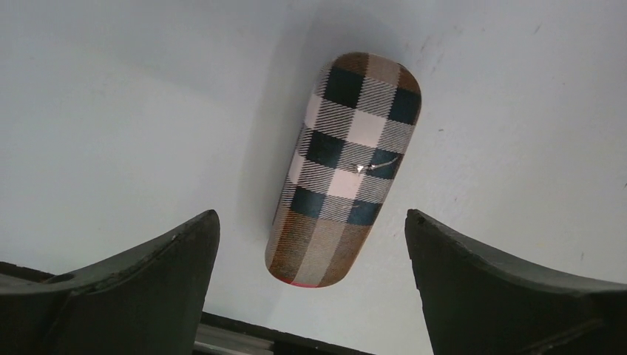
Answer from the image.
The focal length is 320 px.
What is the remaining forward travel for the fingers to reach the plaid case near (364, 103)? The along-axis distance from the fingertips to the plaid case near (364, 103) works out to 2.0in.
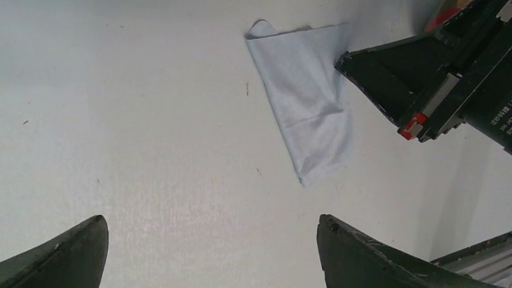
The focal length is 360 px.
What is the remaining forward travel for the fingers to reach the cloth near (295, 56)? The along-axis distance from the fingertips to the cloth near (295, 56) works out to 6.9in.
